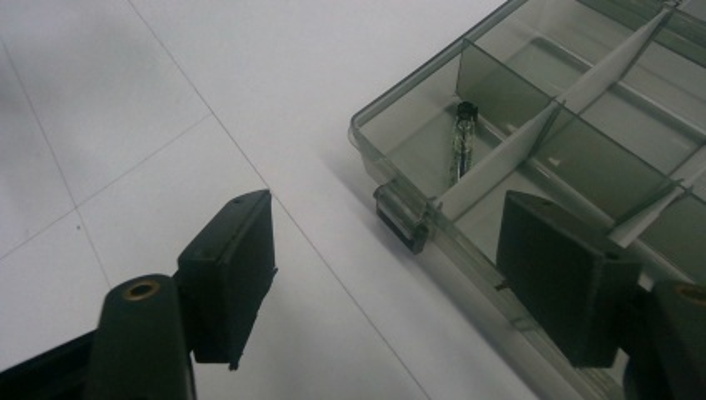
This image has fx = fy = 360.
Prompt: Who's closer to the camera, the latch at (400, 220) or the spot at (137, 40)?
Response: the latch at (400, 220)

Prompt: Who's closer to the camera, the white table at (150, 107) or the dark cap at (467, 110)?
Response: the dark cap

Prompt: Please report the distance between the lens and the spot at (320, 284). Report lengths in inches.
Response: 6.5 inches

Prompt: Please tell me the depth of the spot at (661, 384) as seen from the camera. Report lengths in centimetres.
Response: 5.6 centimetres

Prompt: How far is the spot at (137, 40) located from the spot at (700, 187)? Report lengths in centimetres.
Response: 33.1 centimetres

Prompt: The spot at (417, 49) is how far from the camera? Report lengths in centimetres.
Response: 20.9 centimetres

